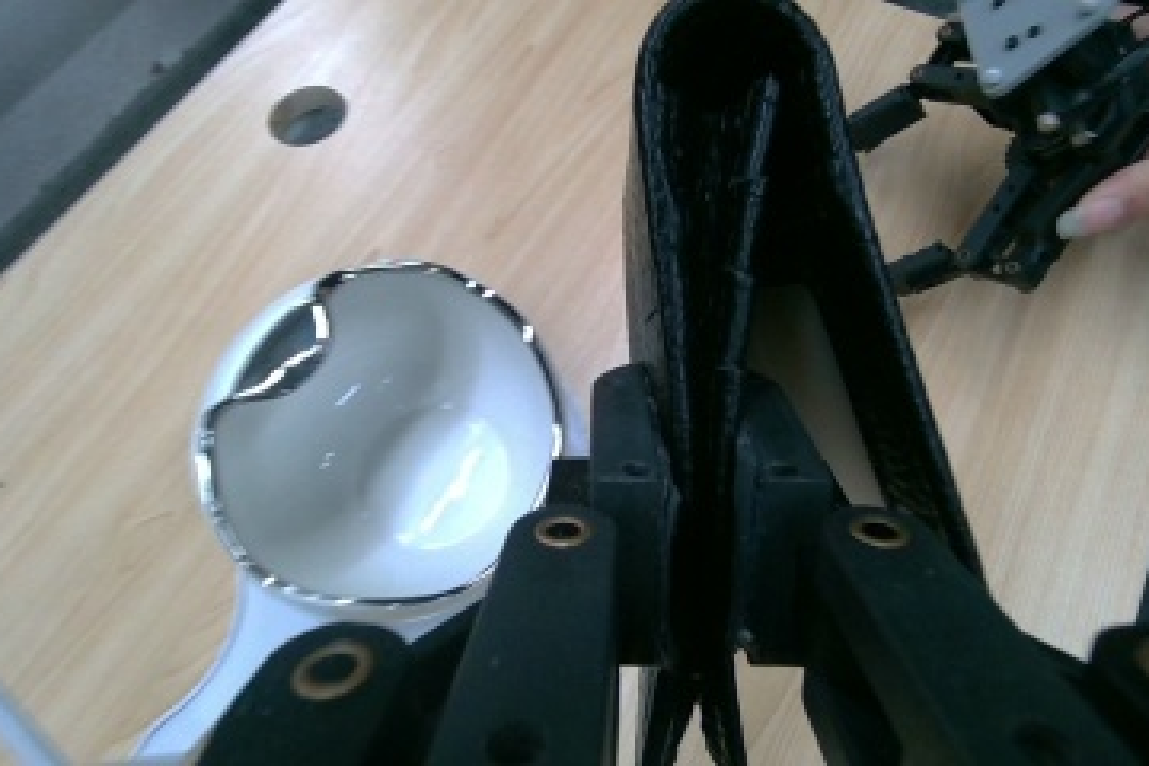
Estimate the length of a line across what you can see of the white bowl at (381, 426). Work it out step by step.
True size ≈ 12.4 cm
Edges: (196, 434), (560, 434)
Apparent size = 560 − 196 = 364 px
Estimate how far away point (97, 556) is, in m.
0.325
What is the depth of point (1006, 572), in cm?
30.2
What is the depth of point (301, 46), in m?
0.457
